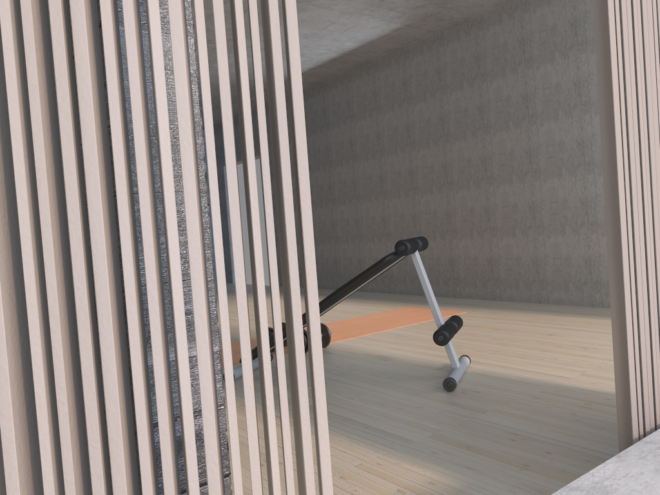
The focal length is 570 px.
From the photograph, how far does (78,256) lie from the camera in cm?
64

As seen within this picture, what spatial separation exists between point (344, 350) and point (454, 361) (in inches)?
42.3

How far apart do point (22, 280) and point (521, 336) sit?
368 centimetres

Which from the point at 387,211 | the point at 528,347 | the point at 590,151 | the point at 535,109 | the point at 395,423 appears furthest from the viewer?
the point at 387,211

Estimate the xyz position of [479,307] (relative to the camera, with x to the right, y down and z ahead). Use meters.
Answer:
(1.38, 0.56, 5.27)

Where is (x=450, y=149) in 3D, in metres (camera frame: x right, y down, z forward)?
(1.25, -1.01, 5.93)

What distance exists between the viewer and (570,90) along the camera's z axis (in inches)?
191

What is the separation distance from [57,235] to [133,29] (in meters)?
0.26

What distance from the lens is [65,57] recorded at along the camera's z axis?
635 mm

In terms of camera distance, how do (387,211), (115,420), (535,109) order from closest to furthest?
1. (115,420)
2. (535,109)
3. (387,211)

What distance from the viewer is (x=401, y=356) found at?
358 cm

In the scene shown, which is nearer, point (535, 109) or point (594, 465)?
point (594, 465)

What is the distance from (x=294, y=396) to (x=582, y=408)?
195 cm

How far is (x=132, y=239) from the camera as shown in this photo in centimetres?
69

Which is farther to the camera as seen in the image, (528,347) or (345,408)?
(528,347)

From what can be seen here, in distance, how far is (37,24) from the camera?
632 mm

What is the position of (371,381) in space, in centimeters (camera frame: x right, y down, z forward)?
(22, 72, 304)

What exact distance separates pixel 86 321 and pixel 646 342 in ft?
4.53

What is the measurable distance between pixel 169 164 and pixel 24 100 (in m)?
0.17

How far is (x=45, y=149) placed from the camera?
0.63 meters

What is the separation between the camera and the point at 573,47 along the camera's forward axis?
479 centimetres

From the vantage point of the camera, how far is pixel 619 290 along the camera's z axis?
4.71 feet

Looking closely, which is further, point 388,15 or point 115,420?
point 388,15
